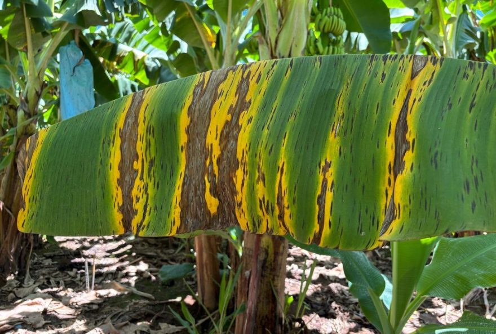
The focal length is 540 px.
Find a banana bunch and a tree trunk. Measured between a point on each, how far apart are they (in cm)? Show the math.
Banana bunch: at (323, 45), depth ~ 378.9 cm
Tree trunk: at (207, 270), depth ~ 408.3 cm
Difference across the image ~ 183.2 cm
Depth difference = 408.3 - 378.9 = 29.4 cm
Distance = sqrt(difference across the image**2 + depth difference**2) = sqrt(183.2**2 + 29.4**2) = 185.5 cm
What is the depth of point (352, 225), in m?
1.82
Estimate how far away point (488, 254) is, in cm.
285.1
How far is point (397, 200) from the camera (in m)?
1.79
